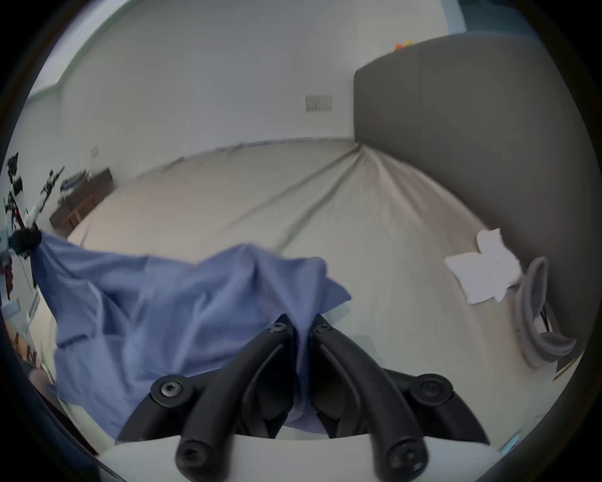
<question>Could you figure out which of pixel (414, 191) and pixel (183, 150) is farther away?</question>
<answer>Of pixel (414, 191) and pixel (183, 150), the one farther from the camera is pixel (183, 150).</answer>
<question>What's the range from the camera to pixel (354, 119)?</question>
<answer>In camera coordinates, pixel (354, 119) has a depth of 0.985 m.</answer>
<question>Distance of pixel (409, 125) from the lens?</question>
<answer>The z-distance from the camera to pixel (409, 125) is 0.479 m.</answer>
